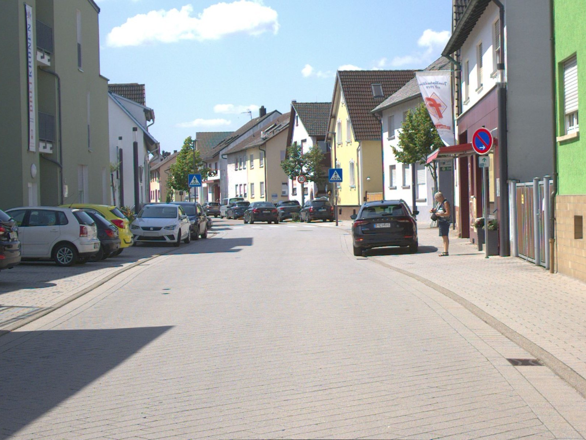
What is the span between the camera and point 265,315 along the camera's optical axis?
56.0 ft

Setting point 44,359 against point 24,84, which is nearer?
point 44,359

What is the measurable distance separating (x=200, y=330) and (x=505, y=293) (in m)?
6.14

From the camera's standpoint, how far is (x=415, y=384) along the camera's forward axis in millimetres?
10585

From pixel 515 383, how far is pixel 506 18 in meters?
22.2

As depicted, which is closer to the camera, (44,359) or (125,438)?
(125,438)

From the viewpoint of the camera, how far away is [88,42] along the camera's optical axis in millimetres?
47613

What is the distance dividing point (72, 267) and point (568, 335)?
18.6 metres

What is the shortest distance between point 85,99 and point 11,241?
968 inches

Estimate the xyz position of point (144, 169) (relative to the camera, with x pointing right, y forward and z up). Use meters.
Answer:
(-7.76, 65.80, 2.59)

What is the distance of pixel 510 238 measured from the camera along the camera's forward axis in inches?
1158

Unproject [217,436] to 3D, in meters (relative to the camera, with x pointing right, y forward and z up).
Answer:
(-0.50, 8.30, -1.42)

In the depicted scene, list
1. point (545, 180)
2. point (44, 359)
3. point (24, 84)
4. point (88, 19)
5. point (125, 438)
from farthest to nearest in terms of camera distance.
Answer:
point (88, 19)
point (24, 84)
point (545, 180)
point (44, 359)
point (125, 438)

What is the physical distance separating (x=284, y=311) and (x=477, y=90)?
83.8ft

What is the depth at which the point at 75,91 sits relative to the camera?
149 ft

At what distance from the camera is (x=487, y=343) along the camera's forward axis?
44.7 feet

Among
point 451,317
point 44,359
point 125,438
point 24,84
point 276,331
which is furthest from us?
point 24,84

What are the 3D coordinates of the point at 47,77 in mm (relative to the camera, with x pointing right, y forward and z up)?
(-8047, 41144, 4616)

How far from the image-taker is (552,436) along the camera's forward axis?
8267mm

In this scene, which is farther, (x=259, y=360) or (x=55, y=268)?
(x=55, y=268)

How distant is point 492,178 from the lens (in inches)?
1409

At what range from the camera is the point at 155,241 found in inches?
1699

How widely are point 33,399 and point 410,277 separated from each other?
15.4m
